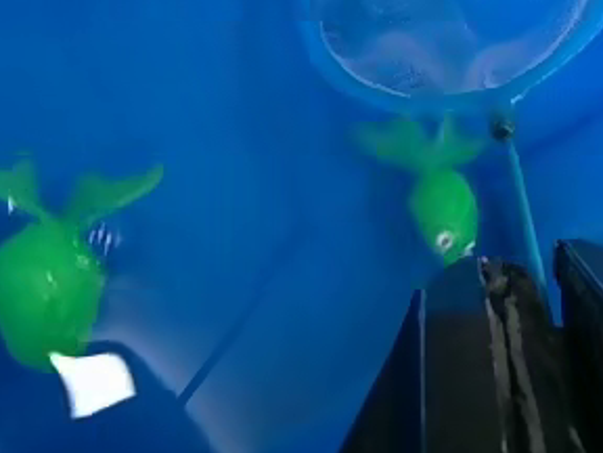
Input: Which is more close to camera, the green fish at pixel (440, 183) or the spot at pixel (449, 340)?
Output: the spot at pixel (449, 340)
Input: What distance is the spot at pixel (53, 284) from the camera at?
Output: about 14.5 centimetres
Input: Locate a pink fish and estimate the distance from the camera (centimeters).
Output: not visible
Input: What's the depth of the spot at pixel (534, 45) in this frame?
Output: about 16.1 centimetres
